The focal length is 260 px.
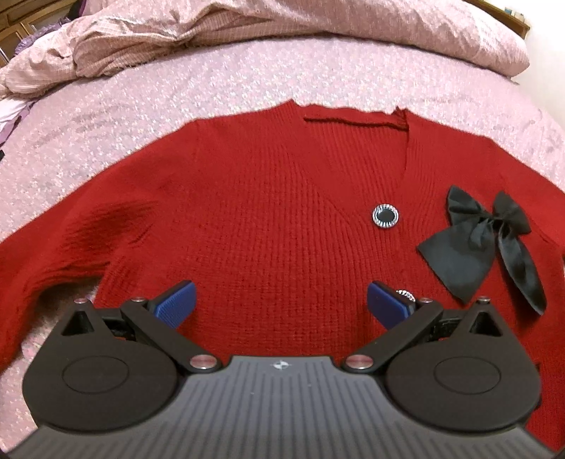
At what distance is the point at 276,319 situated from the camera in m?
0.157

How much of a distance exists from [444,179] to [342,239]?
13.7 cm

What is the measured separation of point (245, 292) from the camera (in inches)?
6.54

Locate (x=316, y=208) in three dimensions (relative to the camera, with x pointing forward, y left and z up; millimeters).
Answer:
(208, -26, 11)

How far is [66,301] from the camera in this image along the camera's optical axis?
0.154m

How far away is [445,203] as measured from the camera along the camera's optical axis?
211 millimetres

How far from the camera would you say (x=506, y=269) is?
169 millimetres

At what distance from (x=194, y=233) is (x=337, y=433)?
0.570ft

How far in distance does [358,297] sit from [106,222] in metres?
0.199

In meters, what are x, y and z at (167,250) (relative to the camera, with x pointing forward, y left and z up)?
(0.180, 0.084, -0.020)

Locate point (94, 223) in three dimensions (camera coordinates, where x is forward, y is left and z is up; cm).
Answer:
(17.1, 15.0, -0.1)

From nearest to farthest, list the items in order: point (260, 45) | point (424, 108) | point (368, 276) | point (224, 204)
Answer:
1. point (368, 276)
2. point (224, 204)
3. point (424, 108)
4. point (260, 45)

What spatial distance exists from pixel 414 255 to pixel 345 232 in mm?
56

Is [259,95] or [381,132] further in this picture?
[259,95]

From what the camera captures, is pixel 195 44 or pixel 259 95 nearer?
pixel 259 95

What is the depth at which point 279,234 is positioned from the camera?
0.635 ft

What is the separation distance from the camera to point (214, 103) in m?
0.325

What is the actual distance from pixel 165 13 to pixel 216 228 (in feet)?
1.888

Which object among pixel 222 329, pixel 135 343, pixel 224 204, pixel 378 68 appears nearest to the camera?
pixel 135 343

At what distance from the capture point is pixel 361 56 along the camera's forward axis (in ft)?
1.453

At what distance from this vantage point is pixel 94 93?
1.310 ft

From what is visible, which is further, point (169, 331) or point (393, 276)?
point (393, 276)

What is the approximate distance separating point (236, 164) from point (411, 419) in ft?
0.744
